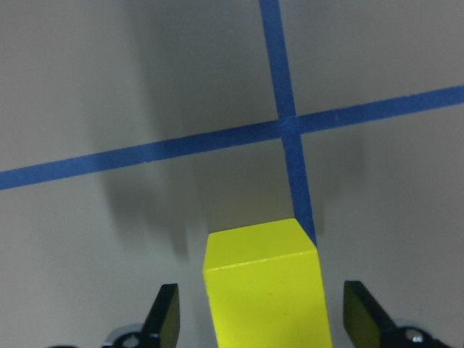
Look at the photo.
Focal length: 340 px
Quick one: depth of the block? [cm]
14.2 cm.
Move the end effector until it points at the block — how far in each direction, sideways and vertical? [cm]
Right: 0.0 cm and up: 1.6 cm.
